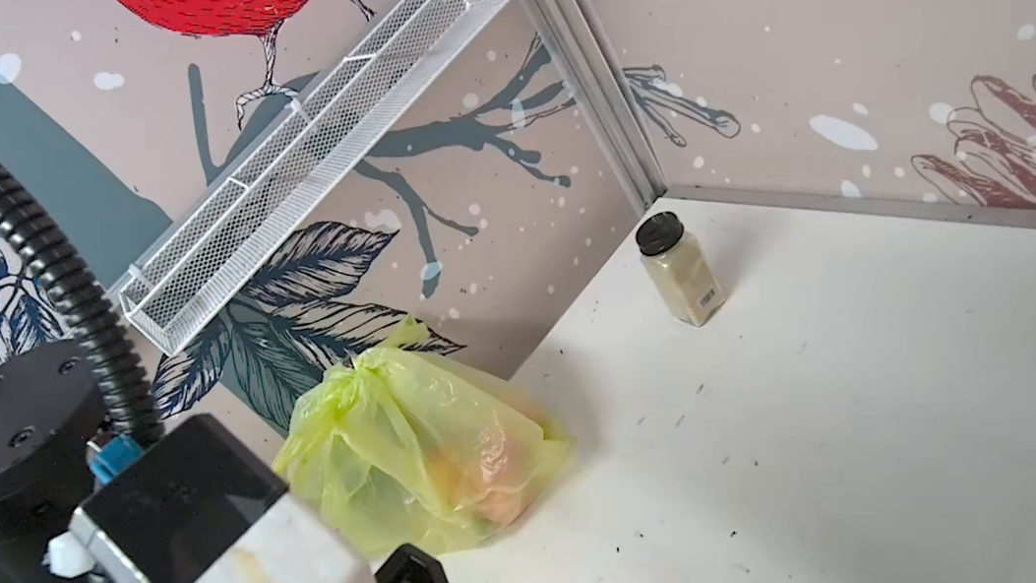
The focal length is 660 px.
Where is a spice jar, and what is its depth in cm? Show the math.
Position in the image: (670, 248)
Edges: (652, 216), (705, 321)
Size in the image = √((705 − 652)² + (321 − 216)²) = 118 px
Physical size ≈ 11.0 cm
Depth = focal length × physical size / size in the image = 660 × 11.0 / 118 = 61.5 cm
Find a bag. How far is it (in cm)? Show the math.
Position in the image: (420, 457)
Edges: (326, 372), (503, 527)
Size in the image = √((503 − 326)² + (527 − 372)²) = 235 px
Physical size ≈ 21.8 cm
Depth = focal length × physical size / size in the image = 660 × 21.8 / 235 = 61.2 cm
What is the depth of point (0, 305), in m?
0.603
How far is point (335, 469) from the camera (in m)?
0.633
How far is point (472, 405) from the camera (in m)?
0.609
